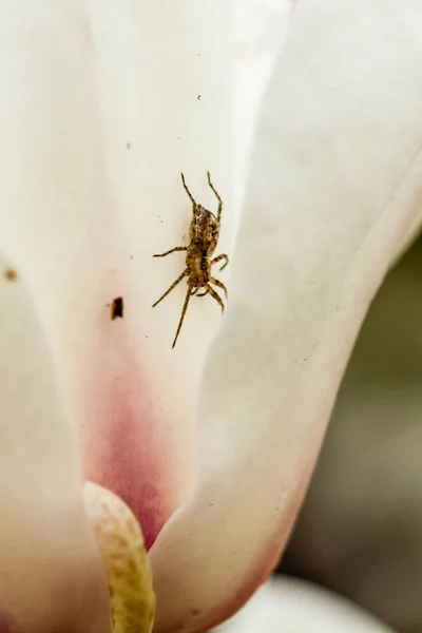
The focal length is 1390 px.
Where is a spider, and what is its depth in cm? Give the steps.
Location: (198, 254)
Edges: (173, 347), (209, 172)
Span in the image = √((209 - 173)² + (347 - 172)²) = 179 px
True span ≈ 1.2 cm
Distance from the camera = focal length · true span / span in the image = 1390 · 1.2 / 179 = 9.3 cm
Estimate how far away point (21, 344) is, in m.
0.075
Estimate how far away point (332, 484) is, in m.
0.121
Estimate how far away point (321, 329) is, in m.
0.083
